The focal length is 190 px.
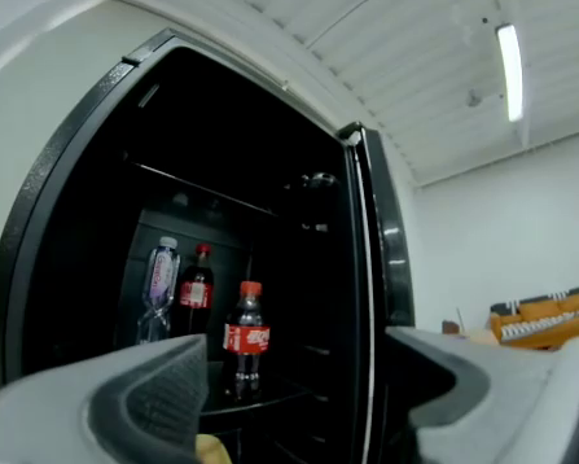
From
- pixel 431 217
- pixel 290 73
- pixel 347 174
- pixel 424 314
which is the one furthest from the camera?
pixel 431 217

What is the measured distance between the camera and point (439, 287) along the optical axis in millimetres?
2604

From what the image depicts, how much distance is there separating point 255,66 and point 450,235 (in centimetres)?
362.9

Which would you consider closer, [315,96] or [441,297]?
[315,96]

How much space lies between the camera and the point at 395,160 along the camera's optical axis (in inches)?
113.25

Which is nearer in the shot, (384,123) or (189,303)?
(189,303)

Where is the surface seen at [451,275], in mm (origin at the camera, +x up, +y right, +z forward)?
(-680, 2585, 2547)

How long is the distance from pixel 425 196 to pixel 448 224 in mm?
715

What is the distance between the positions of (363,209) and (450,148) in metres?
3.73

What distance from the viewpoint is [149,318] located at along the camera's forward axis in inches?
11.60

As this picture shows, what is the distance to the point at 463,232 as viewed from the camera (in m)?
2.61

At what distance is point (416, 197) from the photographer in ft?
10.97

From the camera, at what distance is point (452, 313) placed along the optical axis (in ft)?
7.68

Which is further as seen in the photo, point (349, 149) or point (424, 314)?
point (424, 314)

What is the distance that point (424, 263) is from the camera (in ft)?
8.96

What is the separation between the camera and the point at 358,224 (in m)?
0.28

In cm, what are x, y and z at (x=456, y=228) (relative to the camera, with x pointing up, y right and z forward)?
(7.1, 281.4, 270.1)

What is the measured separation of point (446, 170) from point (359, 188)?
13.205ft

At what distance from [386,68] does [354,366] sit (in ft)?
8.83

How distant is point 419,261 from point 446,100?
7.433 feet

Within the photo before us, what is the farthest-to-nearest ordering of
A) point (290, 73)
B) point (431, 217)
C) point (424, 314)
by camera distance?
point (431, 217)
point (424, 314)
point (290, 73)

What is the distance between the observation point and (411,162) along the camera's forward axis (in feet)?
10.23

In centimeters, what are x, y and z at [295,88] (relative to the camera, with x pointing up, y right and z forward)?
(147.0, 6.5, 175.0)
